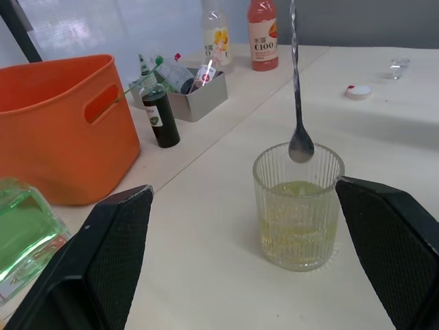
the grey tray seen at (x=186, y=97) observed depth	46.6 cm
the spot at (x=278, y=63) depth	63.0 cm
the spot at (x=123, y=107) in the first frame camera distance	38.5 cm
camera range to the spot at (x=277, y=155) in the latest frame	23.6 cm
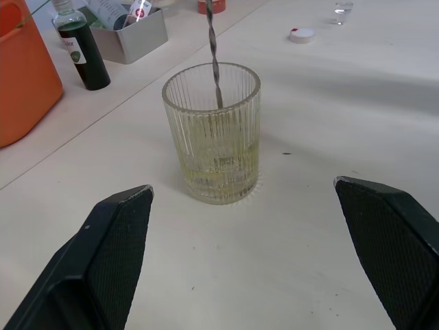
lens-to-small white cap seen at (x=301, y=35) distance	43.1 cm
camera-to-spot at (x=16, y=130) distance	31.4 cm
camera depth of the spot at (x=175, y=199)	24.2 cm
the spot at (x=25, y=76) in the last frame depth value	31.4 cm
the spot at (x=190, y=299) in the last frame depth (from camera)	18.1 cm
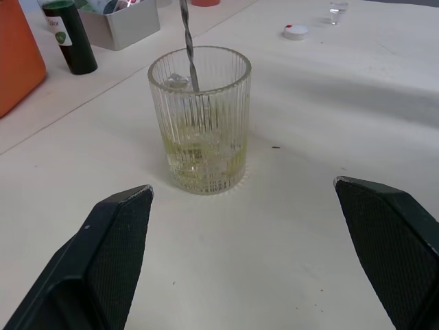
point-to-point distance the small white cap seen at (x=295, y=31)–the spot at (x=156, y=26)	24.0 cm
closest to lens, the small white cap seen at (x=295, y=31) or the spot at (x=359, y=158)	The spot at (x=359, y=158)
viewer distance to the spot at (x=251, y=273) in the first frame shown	25.1 cm
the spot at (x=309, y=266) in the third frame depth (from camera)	18.0 cm
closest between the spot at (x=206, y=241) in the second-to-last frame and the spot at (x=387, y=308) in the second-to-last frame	The spot at (x=387, y=308) in the second-to-last frame
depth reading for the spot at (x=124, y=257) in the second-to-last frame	7.2 cm
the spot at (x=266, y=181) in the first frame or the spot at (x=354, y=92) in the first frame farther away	The spot at (x=354, y=92) in the first frame
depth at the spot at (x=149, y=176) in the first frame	39.6 cm
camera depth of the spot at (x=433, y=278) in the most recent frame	5.7 cm
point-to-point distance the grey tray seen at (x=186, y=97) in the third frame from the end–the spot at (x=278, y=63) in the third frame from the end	28.1 cm
